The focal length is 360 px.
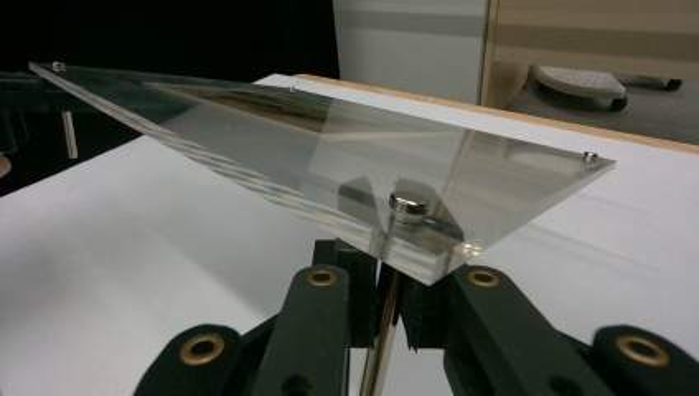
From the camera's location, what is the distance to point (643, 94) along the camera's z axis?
1.615 metres

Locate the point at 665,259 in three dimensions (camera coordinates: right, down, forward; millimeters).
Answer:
(221, 44, 249)

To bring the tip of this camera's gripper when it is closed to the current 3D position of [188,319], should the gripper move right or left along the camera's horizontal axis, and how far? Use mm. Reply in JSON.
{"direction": "left", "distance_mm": 124}

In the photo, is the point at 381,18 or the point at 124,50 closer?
the point at 124,50

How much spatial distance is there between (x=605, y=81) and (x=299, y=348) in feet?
6.442

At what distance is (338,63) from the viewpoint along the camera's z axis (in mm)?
1561

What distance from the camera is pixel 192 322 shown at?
0.834 ft

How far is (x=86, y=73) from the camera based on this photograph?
26.3cm

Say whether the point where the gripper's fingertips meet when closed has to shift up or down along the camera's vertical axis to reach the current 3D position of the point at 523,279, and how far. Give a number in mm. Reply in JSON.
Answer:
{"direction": "down", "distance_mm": 51}

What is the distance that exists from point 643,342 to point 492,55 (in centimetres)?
150.6

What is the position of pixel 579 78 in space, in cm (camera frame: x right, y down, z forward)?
(103.2, -53.4, 159.3)

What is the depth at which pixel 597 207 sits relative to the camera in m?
0.296

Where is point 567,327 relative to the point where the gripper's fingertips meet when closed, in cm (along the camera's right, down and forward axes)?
(12.7, 7.4, 10.8)

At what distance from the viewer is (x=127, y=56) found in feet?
3.136

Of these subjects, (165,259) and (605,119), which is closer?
(165,259)

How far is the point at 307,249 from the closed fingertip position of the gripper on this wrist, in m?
0.193

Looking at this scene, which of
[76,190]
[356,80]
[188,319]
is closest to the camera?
[188,319]

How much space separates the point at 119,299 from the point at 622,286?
1.198 ft

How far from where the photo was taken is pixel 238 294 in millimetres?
269

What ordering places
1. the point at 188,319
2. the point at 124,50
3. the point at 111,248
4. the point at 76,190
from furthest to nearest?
the point at 124,50, the point at 76,190, the point at 111,248, the point at 188,319

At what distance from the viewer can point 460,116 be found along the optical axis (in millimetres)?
449

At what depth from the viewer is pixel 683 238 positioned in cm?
26.1

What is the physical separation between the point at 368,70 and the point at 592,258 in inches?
58.36

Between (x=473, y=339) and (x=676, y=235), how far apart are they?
301mm

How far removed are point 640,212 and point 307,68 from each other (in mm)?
1322

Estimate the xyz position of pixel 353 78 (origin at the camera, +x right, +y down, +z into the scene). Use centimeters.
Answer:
(2.2, -55.0, 165.5)

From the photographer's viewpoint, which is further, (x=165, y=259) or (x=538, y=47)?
(x=538, y=47)
